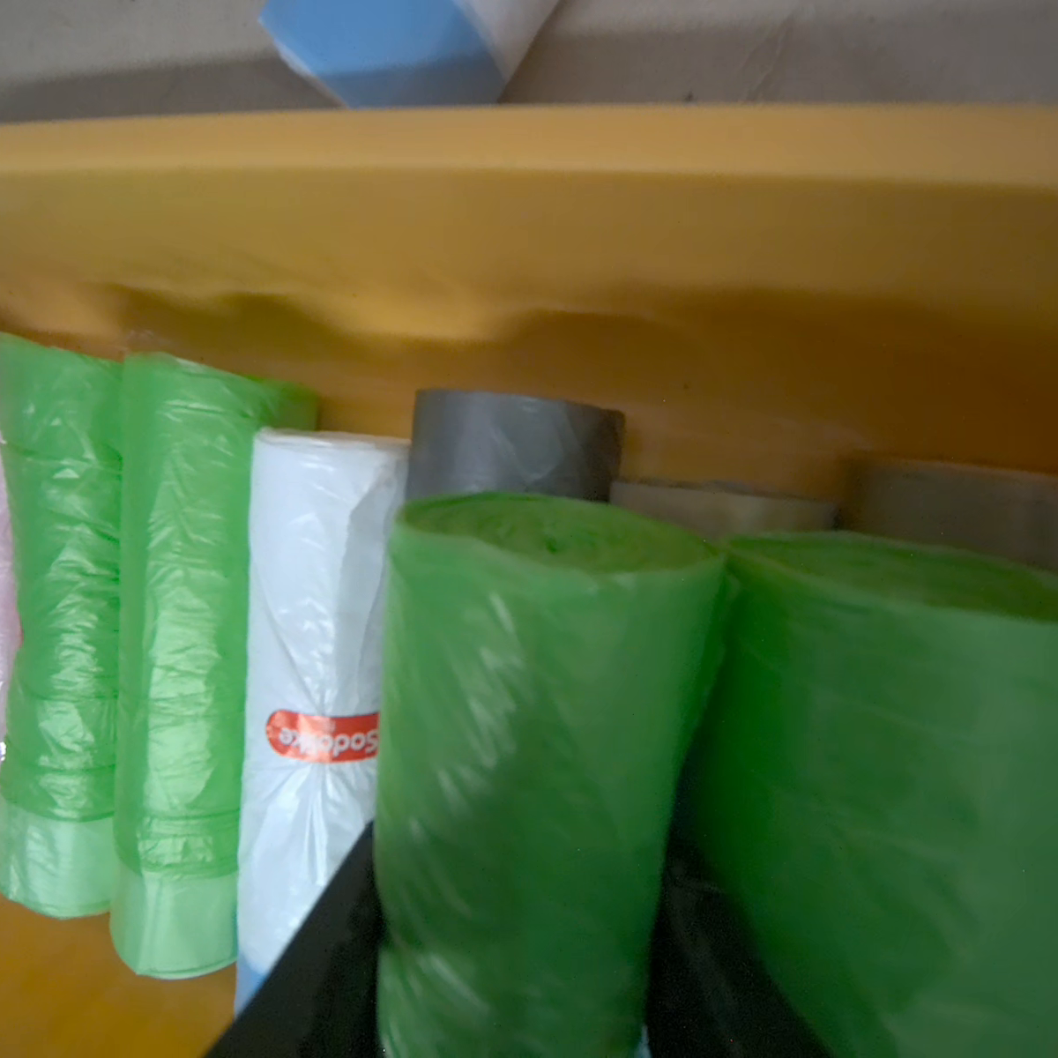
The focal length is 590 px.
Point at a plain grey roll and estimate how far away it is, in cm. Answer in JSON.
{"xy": [489, 443], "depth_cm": 11.3}
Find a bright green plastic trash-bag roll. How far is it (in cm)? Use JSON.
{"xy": [948, 718], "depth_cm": 6.1}
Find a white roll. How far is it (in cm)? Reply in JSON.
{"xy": [325, 479], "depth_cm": 12.6}
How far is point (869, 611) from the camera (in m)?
0.063
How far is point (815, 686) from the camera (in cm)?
6.8
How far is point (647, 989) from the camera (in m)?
0.081
